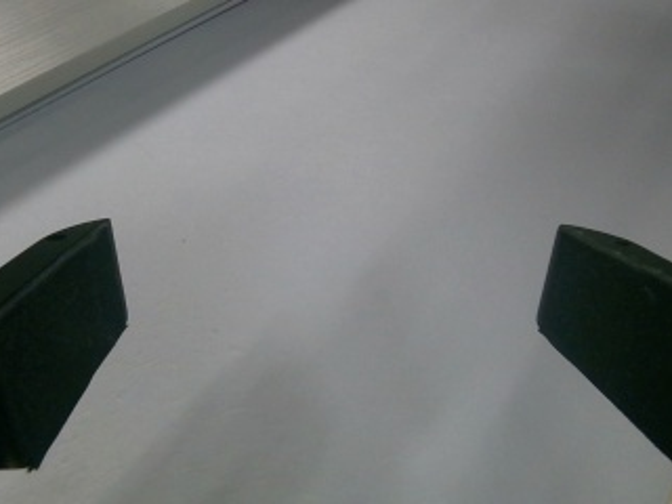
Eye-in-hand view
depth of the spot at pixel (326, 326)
15.3 cm
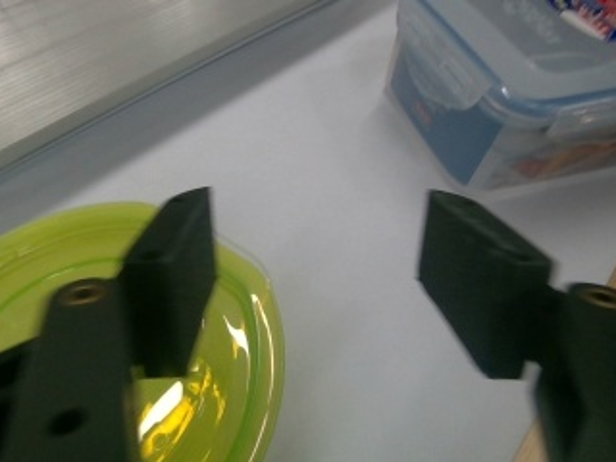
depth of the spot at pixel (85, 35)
27.2 cm
